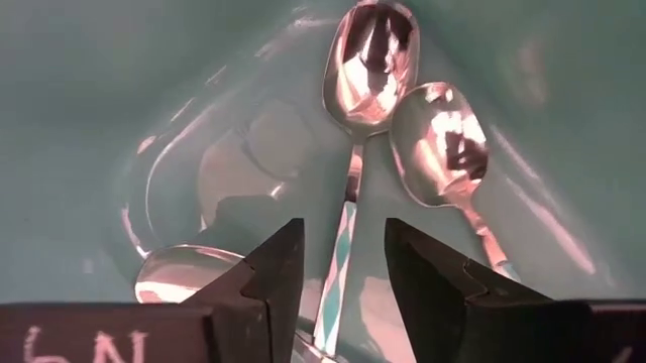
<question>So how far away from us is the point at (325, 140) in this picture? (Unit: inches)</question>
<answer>Approximately 5.5in</answer>
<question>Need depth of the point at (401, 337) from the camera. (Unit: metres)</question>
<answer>Approximately 0.138m</answer>
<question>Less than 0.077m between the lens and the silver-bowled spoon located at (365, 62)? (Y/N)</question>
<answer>N</answer>
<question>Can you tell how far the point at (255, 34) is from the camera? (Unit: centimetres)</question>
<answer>Approximately 13.7cm</answer>
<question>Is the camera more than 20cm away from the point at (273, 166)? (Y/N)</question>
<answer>N</answer>
